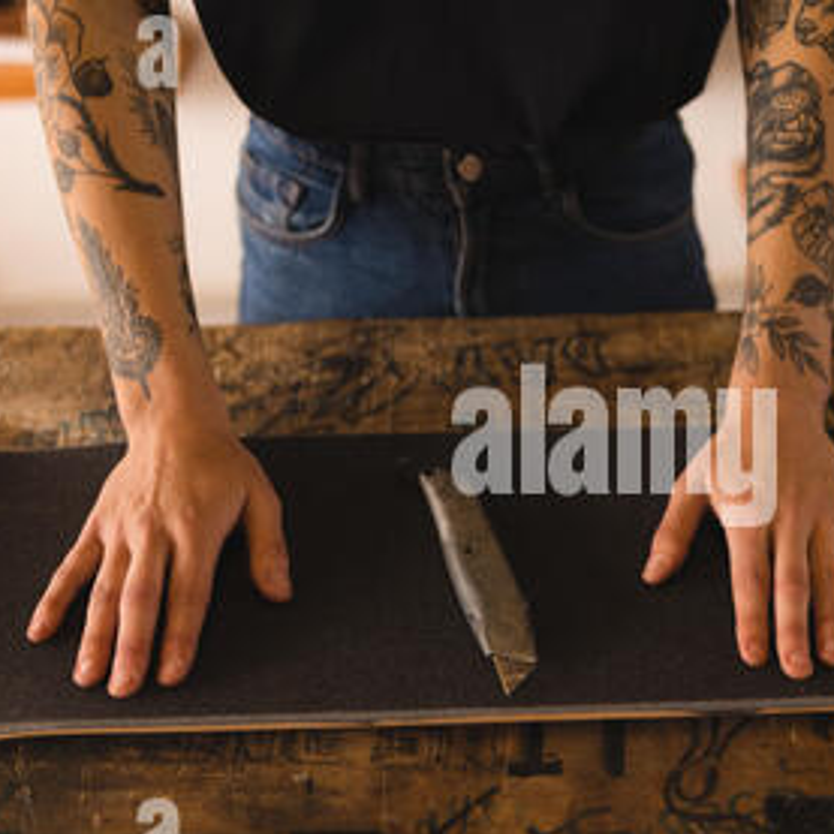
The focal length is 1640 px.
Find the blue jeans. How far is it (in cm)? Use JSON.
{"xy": [468, 230], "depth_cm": 124.6}
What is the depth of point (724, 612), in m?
1.032
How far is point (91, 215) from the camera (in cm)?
110.1
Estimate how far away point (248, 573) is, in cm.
106.0
